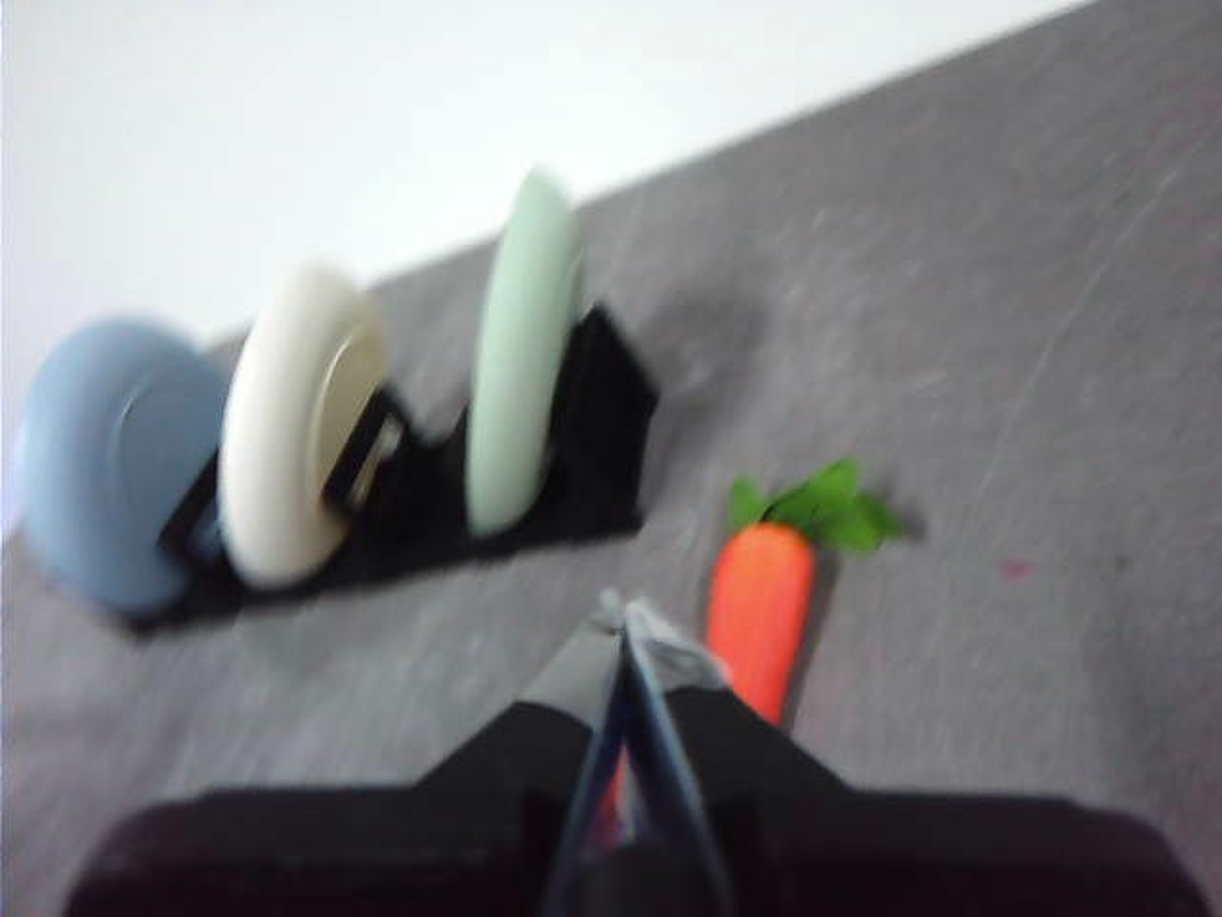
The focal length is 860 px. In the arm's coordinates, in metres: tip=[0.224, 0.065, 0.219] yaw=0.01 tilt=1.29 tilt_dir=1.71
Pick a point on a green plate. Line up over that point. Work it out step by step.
Green plate: at (520, 356)
Spot straight below the gripper: below the picture
Error right in the picture ≈ -0.081 m
Error up in the picture ≈ 0.230 m
Picture right, in the arm's axes = (cos(yaw), sin(yaw)) = (cos(0.01), sin(0.01)) = (1.000, 0.010)
Picture up, in the arm's axes = (-sin(yaw), cos(yaw)) = (-0.010, 1.000)
Move = error right * picture right + error up * picture up = -0.081 * (1.000, 0.010) + 0.230 * (-0.010, 1.000) = (-0.083, 0.229) m
Goal = tip + move = (0.224, 0.065) + (-0.083, 0.229) = (0.141, 0.294) m
Distance to move = sqrt((-0.083)^2 + 0.229^2) = 0.244 m
Lined up before moving (within 0.02 m)? 0.244 >= 0.02, so no
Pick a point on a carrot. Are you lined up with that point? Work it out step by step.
Carrot: at (764, 593)
Spot straight below the gripper: below the picture
Error right in the picture ≈ -0.010 m
Error up in the picture ≈ 0.152 m
Picture right, in the arm's axes = (cos(yaw), sin(yaw)) = (cos(0.01), sin(0.01)) = (1.000, 0.010)
Picture up, in the arm's axes = (-sin(yaw), cos(yaw)) = (-0.010, 1.000)
Move = error right * picture right + error up * picture up = -0.010 * (1.000, 0.010) + 0.152 * (-0.010, 1.000) = (-0.012, 0.152) m
Goal = tip + move = (0.224, 0.065) + (-0.012, 0.152) = (0.212, 0.217) m
Distance to move = sqrt((-0.012)^2 + 0.152^2) = 0.152 m
Lined up (within 0.02 m)? 0.152 >= 0.02, so no
